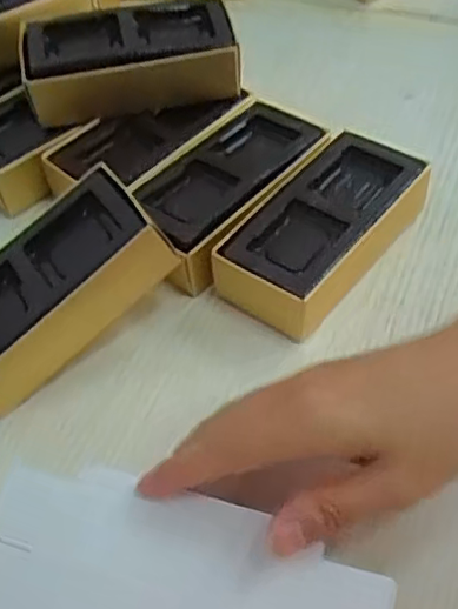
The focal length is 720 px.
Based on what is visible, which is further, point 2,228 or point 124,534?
point 2,228

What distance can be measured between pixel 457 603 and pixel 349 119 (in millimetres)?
332

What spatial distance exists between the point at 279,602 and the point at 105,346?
164 millimetres

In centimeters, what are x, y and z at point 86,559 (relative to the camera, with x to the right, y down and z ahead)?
(-5.4, 9.7, 26.3)

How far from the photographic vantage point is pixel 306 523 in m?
0.246

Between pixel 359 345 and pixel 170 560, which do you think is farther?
pixel 359 345

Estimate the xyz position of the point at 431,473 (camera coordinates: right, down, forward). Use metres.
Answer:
(0.071, 0.059, 0.244)

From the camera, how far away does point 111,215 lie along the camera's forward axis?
33.3cm

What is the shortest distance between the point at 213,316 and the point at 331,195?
86 mm

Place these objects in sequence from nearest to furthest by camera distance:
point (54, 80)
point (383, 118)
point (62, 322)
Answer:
point (62, 322)
point (54, 80)
point (383, 118)

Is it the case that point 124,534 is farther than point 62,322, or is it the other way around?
point 62,322

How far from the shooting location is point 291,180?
378 mm

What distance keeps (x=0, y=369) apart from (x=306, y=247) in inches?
6.05

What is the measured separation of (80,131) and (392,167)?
173mm

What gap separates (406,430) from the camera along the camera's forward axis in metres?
0.244

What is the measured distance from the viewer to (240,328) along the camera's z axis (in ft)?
1.177

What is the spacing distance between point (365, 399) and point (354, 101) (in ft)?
0.982

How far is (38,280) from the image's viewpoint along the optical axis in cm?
33.1

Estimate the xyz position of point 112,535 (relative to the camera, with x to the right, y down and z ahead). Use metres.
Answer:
(-0.045, 0.089, 0.267)

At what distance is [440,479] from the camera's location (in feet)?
0.801

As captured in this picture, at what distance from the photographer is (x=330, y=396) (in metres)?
0.249

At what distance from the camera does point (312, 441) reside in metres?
0.242

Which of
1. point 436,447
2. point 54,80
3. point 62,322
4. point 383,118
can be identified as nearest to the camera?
point 436,447
